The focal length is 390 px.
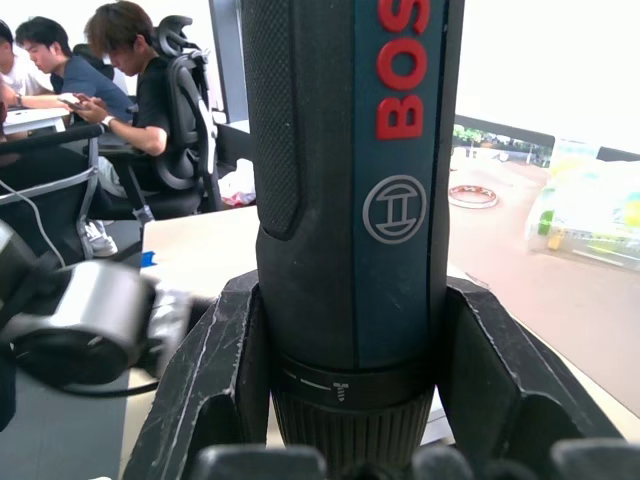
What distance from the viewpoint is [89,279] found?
244 millimetres

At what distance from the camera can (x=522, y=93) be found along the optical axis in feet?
3.00

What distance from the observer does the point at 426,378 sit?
0.08 m

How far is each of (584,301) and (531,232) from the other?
0.12 meters

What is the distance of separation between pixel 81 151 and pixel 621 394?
1.23 metres

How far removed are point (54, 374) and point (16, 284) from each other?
5.8 centimetres

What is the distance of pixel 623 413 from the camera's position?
0.977ft

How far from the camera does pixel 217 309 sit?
73mm

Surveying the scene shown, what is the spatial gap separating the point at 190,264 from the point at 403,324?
0.48 meters

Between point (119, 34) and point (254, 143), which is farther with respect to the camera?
point (119, 34)

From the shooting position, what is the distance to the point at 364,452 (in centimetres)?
8.0

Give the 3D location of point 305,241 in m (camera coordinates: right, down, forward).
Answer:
(-0.002, 0.001, 0.064)

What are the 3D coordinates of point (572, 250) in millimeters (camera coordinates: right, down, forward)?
(316, 17, 495)

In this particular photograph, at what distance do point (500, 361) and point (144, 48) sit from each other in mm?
1596

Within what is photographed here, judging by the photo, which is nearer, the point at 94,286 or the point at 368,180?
the point at 368,180

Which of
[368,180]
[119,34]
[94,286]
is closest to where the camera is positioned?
[368,180]

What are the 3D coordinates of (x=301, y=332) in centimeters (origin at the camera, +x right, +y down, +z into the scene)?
(-0.3, 1.7, 7.1)

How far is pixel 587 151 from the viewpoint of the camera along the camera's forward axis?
661 millimetres

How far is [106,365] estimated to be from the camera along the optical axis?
0.765 feet

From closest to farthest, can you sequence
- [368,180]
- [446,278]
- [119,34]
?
[368,180] < [446,278] < [119,34]

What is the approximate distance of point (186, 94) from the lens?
4.689ft

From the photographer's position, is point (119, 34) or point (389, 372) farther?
point (119, 34)

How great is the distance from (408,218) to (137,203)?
1570 millimetres
